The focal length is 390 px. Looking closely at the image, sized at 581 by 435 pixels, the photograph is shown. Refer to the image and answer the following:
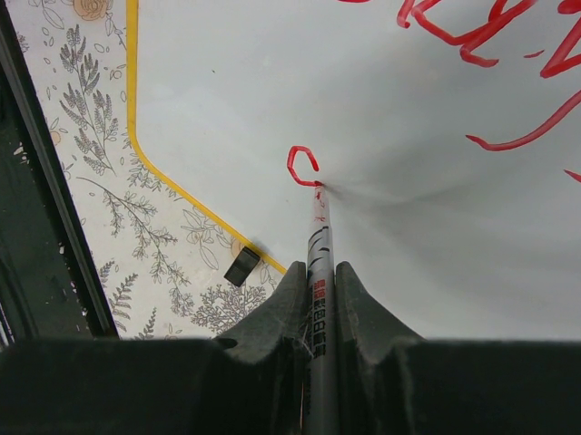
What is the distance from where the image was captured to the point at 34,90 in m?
0.307

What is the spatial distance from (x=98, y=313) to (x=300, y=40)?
25.3 centimetres

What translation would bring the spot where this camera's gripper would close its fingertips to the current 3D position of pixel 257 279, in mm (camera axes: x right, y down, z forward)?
(-36, 25, 140)

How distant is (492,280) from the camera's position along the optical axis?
17.0 cm

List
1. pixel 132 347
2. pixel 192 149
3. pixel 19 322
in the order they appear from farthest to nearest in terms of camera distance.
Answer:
pixel 19 322
pixel 192 149
pixel 132 347

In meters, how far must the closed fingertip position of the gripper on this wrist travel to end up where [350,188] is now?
0.051

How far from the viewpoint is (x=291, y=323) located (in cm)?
8.6

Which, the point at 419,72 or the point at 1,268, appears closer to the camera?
the point at 419,72

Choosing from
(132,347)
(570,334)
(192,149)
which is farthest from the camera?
(192,149)

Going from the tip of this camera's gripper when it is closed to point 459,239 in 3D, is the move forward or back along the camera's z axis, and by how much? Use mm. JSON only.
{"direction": "forward", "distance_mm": 18}

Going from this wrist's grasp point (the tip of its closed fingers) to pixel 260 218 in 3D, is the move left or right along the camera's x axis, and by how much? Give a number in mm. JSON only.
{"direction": "left", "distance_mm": 29}

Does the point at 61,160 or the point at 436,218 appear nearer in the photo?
the point at 436,218

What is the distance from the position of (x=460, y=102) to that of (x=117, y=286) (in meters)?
0.268

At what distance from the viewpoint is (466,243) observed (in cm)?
16.6

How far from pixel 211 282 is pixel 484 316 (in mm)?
187

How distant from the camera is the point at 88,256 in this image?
0.304 metres

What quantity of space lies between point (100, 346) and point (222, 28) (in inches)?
6.58

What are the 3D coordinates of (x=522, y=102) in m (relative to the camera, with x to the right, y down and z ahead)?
(0.075, -0.037, 0.121)

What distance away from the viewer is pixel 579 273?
0.145m

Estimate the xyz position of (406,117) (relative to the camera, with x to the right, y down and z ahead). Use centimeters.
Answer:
(4.4, -3.8, 14.7)

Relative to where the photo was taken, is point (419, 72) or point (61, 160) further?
point (61, 160)

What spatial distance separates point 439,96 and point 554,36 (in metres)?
0.038

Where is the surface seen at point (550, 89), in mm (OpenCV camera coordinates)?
(80, -40, 114)

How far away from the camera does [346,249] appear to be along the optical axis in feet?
0.694

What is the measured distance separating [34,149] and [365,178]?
26.2 cm

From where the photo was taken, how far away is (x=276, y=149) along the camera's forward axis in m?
0.196

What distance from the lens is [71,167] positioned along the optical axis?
304mm
